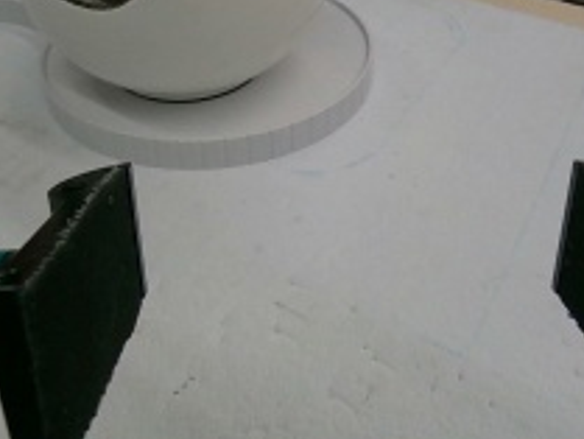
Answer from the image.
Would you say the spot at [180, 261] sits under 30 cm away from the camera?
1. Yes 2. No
1. Yes

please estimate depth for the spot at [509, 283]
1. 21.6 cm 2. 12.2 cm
1. 21.6 cm

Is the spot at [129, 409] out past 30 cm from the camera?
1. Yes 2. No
2. No

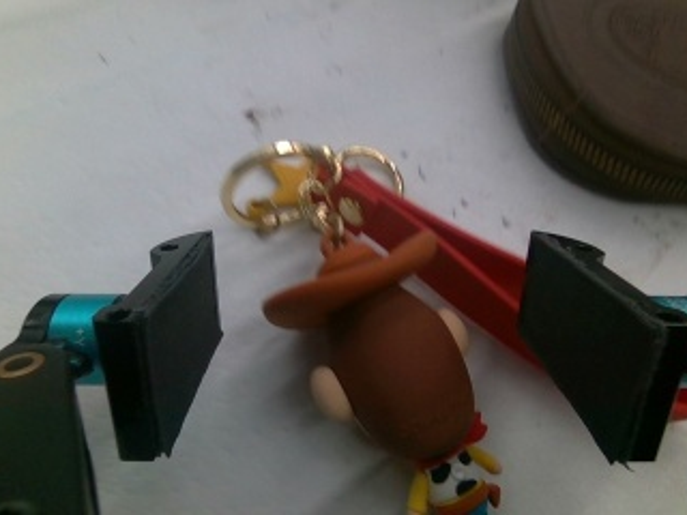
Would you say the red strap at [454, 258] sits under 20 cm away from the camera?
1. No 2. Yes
2. Yes

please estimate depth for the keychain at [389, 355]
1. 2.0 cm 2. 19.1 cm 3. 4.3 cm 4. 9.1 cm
4. 9.1 cm

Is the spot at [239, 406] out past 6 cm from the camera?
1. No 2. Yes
2. Yes

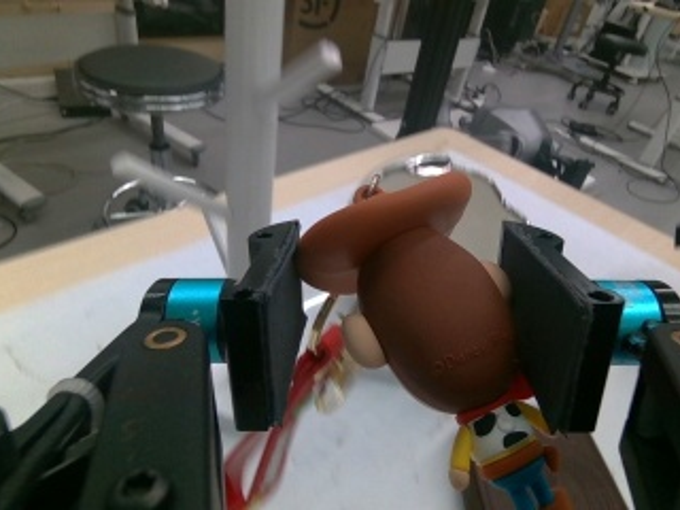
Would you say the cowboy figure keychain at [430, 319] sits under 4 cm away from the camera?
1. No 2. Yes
1. No

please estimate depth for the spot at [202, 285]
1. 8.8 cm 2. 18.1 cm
1. 8.8 cm

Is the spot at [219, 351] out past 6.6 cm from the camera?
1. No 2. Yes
2. Yes

